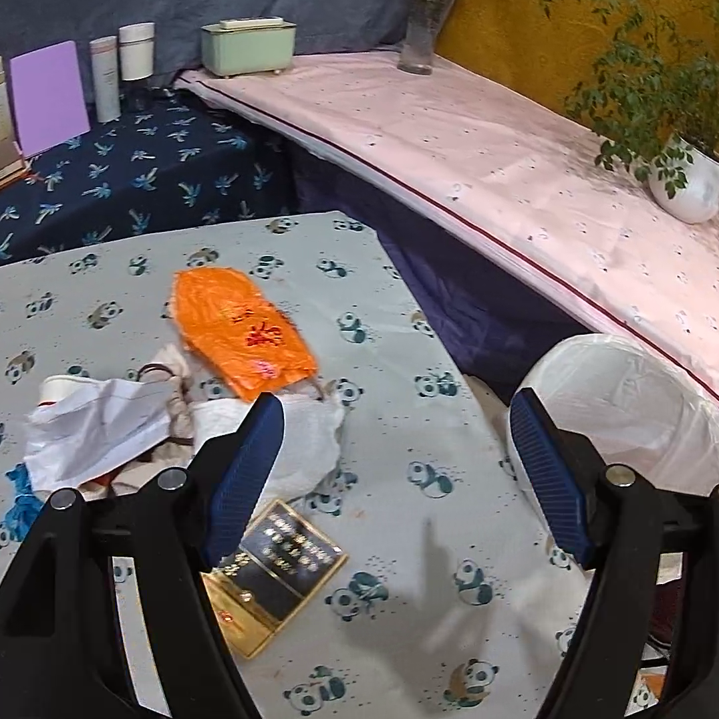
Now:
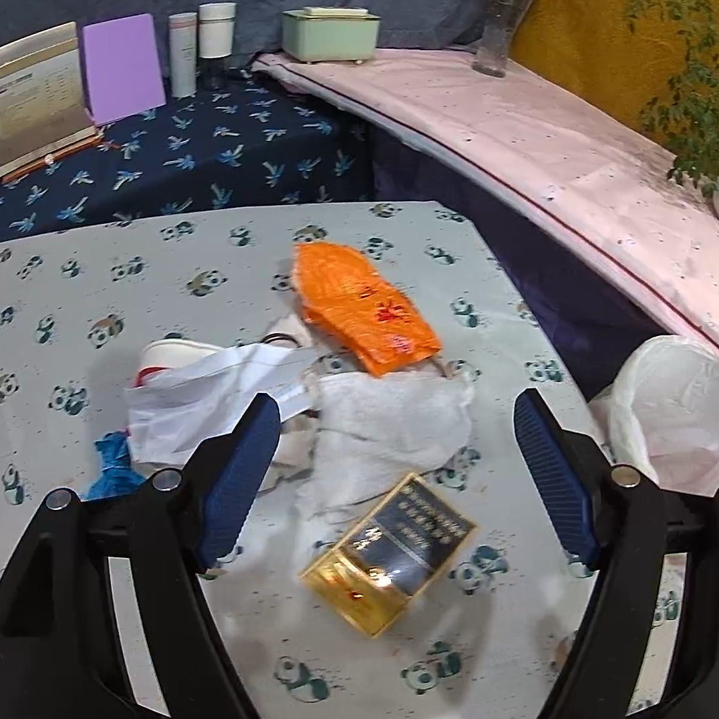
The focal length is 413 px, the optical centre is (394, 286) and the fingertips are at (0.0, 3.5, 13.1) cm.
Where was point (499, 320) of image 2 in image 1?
[389, 333]
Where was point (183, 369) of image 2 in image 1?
[56, 405]
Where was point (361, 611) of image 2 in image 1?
[234, 633]
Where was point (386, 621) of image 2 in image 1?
[258, 644]
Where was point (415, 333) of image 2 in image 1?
[283, 356]
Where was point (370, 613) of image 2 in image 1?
[242, 635]
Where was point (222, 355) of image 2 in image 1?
[84, 390]
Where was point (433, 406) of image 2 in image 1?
[301, 431]
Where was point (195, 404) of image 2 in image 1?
[71, 436]
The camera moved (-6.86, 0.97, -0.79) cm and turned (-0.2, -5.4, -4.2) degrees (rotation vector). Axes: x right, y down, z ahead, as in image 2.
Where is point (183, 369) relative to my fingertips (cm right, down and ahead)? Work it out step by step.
In image 1: (56, 405)
Lens distortion: too large to triangulate
Depth by eye: about 18.9 cm
Right of the camera: about -10.9 cm
Down from the camera: about 4.3 cm
Offset = (right, down, depth) - fingertips = (-10.9, 4.3, 18.9) - (0.0, 3.5, 13.1) = (-10.9, 0.8, 5.8) cm
Is that point where the fingertips would close? no
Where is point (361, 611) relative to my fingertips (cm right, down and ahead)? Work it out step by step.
In image 1: (234, 633)
Lens distortion: too large to triangulate
Depth by eye: about 16.8 cm
Right of the camera: about -1.7 cm
Down from the camera: about 17.3 cm
Offset = (right, down, depth) - fingertips = (-1.7, 17.3, 16.8) - (0.0, 3.5, 13.1) = (-1.7, 13.8, 3.7) cm
Is that point where the fingertips would close? no
